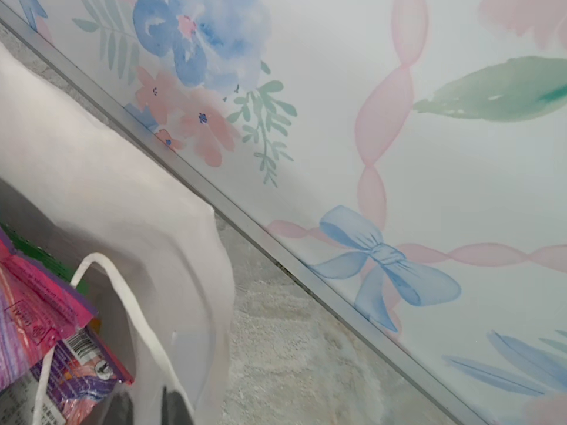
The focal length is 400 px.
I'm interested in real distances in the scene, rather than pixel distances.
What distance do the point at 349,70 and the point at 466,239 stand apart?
0.183 metres

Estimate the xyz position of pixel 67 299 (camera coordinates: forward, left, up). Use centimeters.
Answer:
(15.0, 8.9, -3.5)

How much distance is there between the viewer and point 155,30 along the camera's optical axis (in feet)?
1.309

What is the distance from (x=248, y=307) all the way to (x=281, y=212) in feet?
0.381

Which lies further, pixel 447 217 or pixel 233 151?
pixel 233 151

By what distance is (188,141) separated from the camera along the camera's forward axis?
48.4 centimetres

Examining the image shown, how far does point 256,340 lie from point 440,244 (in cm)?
19.8

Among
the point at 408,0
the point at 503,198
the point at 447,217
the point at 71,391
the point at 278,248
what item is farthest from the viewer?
the point at 278,248

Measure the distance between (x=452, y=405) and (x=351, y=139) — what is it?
1.081ft

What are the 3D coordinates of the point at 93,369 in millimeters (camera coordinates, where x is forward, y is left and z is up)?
(178, 91, -73)

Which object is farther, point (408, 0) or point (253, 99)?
point (253, 99)

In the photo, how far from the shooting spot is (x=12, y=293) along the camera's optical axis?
0.137 m

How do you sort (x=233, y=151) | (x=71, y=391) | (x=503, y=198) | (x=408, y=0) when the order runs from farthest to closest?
(x=233, y=151) → (x=503, y=198) → (x=408, y=0) → (x=71, y=391)

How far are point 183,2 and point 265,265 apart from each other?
0.286m

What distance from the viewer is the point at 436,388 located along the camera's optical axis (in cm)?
55.4

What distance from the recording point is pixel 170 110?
46.4cm

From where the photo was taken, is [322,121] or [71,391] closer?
[71,391]

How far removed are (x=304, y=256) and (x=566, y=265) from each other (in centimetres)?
22.8

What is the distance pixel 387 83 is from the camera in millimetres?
364

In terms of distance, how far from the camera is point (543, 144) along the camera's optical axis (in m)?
0.361

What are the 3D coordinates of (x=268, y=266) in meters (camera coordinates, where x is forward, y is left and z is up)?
(0.487, 0.022, -0.060)

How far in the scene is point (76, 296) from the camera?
153 millimetres

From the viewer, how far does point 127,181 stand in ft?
0.506
